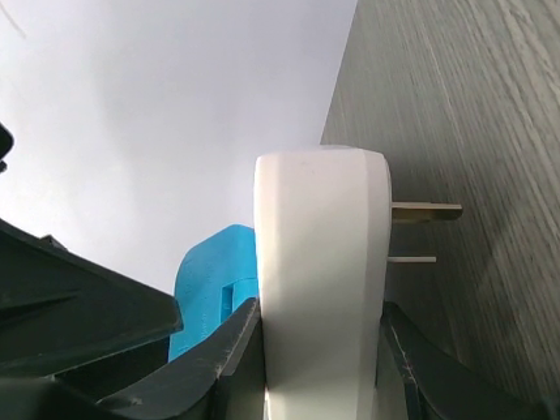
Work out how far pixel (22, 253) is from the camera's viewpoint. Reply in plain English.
Pixel (22, 253) sits about 19.1 cm away.
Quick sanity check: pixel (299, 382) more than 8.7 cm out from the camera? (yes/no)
yes
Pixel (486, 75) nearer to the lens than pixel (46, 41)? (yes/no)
yes
